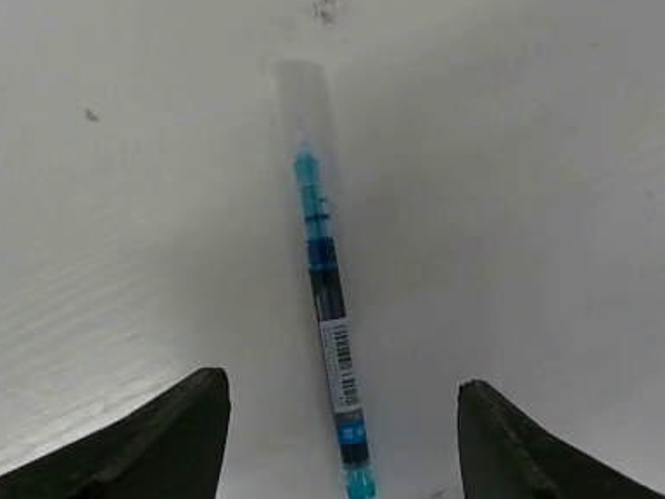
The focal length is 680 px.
For this image, determine the depth of the pen at column 329, row 325.
The photo places the pen at column 329, row 325 at a depth of 21.7 cm.
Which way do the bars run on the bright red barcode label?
The barcode label is white, not red.
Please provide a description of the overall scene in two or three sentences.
A slender pen with blue and teal parts, a clear cap and a barcode label lies on a pale, slightly marked surface. Two dark gripper fingers reach in from the lower left and lower right corners, with the lower end of the pen between them in the view. A few small dark specks are also visible on the surface.
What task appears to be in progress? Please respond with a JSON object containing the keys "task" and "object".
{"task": "apparently positioning the open gripper to pick up an object, or having just released it", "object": "pen"}
